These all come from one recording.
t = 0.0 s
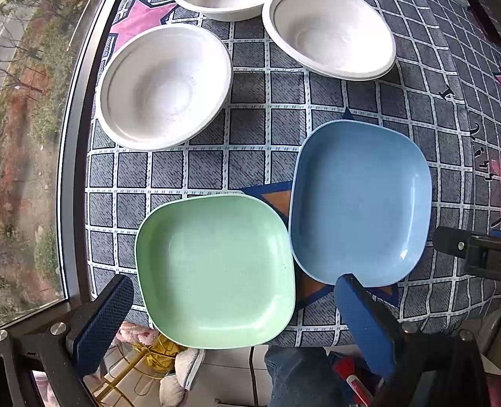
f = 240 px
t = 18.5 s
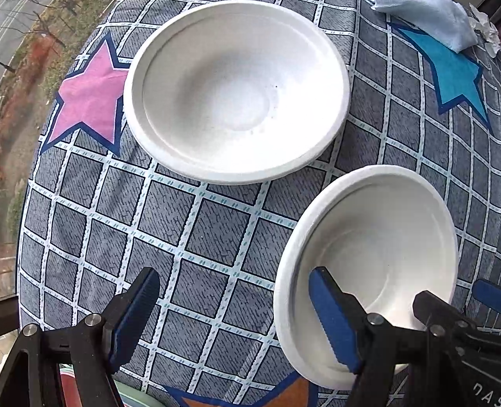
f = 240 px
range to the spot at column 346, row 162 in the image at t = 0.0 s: 21.6 centimeters.
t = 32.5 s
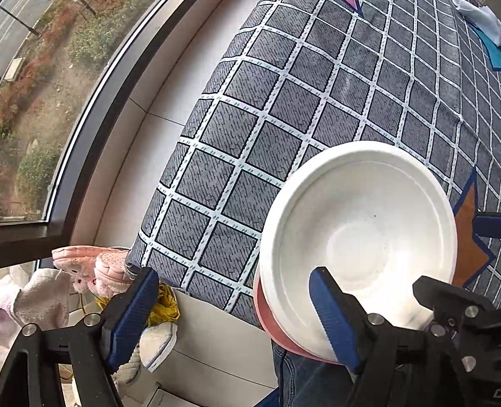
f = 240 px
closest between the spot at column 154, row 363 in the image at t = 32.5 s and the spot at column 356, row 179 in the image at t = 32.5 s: The spot at column 356, row 179 in the image at t = 32.5 s.
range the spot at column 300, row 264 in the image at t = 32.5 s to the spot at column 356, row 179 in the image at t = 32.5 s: 7.6 centimeters.
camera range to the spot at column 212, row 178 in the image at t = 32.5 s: 20.5 centimeters.
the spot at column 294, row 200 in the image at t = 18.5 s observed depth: 17.1 centimeters.
